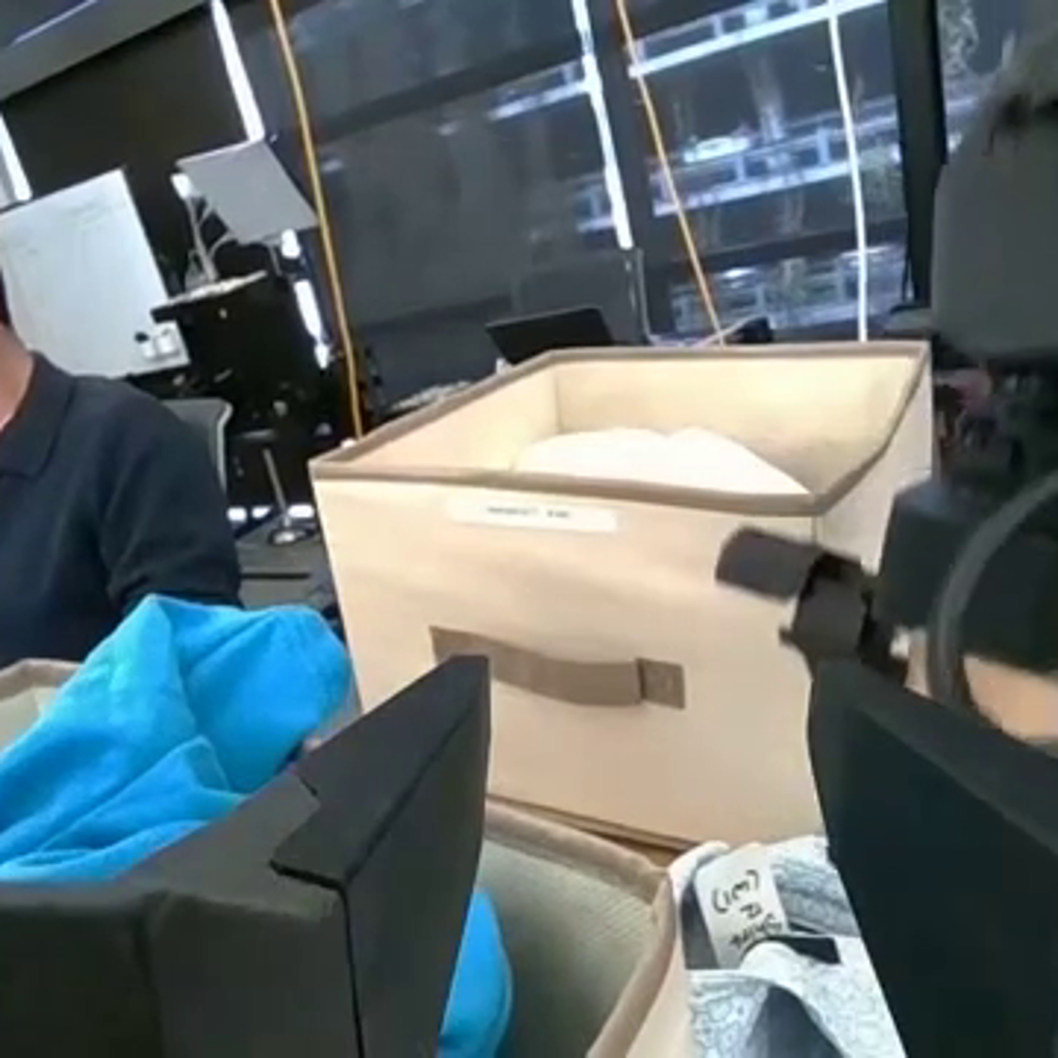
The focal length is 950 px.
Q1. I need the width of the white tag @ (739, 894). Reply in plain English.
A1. 3.1 cm

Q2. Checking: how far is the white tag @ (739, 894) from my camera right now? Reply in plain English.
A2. The white tag @ (739, 894) sits about 39.4 cm away.

